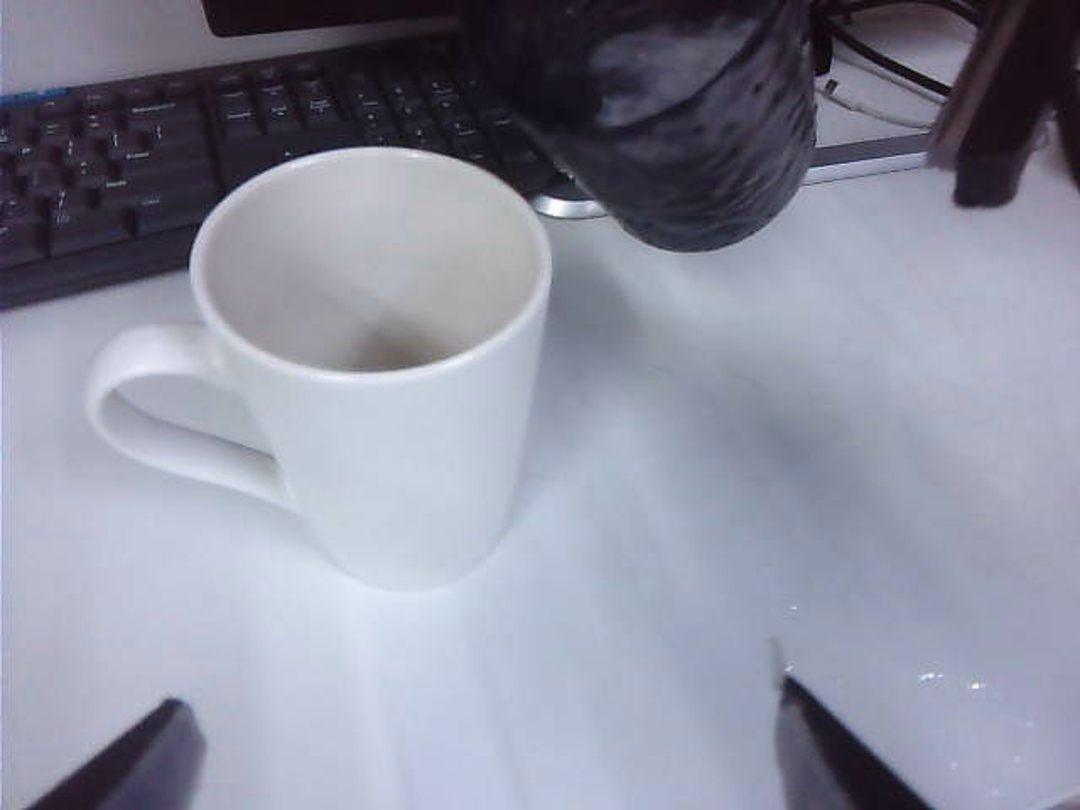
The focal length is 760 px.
The white cup located at (368,282) is approximately 93 millimetres in width.
Ranking the white cup located at (368,282) and the dark keyboard located at (113,169) by depth, the farther comes out as the dark keyboard.
